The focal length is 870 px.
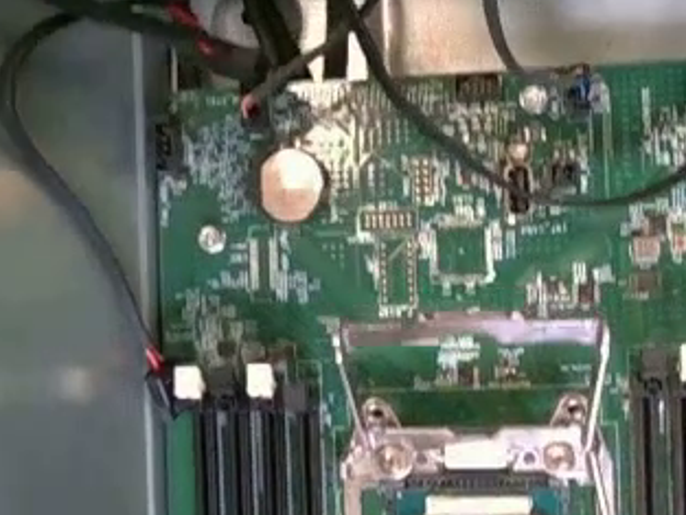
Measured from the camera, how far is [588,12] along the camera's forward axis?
25.7cm

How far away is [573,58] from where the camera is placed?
0.26 metres

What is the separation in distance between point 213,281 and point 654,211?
0.422 ft

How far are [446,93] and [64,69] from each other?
0.340 feet

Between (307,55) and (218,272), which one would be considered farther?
(218,272)

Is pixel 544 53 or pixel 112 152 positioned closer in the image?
pixel 112 152

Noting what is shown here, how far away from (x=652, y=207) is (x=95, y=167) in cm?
15.1

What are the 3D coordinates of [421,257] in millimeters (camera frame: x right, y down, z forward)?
(23, 0, 249)

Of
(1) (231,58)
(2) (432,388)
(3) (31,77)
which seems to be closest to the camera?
(3) (31,77)

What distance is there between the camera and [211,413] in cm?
25.2

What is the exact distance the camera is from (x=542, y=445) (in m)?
0.24

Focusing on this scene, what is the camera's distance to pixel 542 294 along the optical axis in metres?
0.24

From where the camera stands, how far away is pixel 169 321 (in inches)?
10.24

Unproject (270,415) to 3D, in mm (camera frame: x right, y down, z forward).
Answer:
(-21, 45, 248)

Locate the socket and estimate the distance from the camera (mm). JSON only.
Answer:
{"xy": [472, 456], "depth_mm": 238}

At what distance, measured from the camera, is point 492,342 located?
245 mm

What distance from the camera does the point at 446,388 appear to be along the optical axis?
0.808ft

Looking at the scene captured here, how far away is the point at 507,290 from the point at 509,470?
5.0 cm
